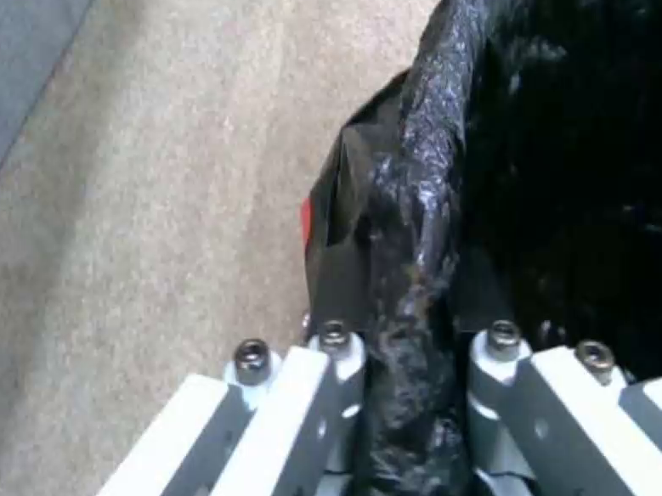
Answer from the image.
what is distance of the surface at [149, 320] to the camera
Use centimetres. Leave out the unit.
34.6
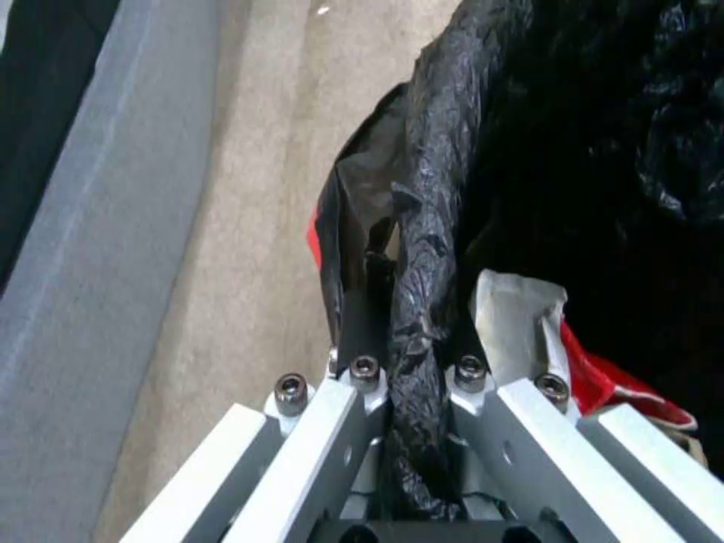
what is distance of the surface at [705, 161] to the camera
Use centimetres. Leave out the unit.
17.1
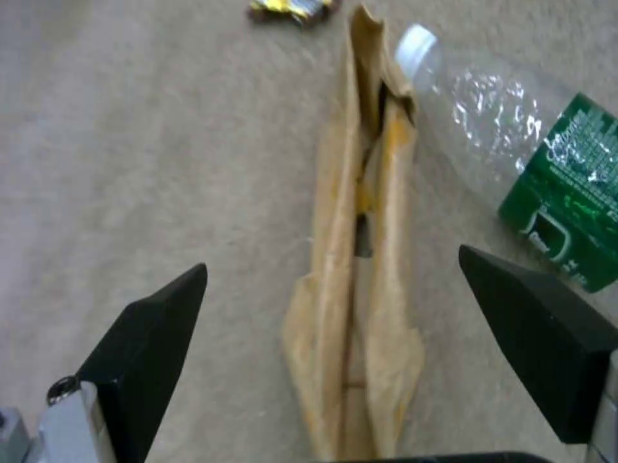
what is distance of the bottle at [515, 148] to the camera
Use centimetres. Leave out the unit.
16.9
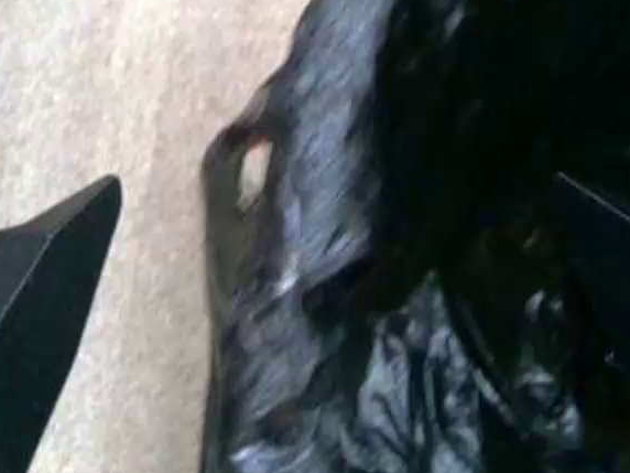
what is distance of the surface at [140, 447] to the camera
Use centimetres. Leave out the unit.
32.7
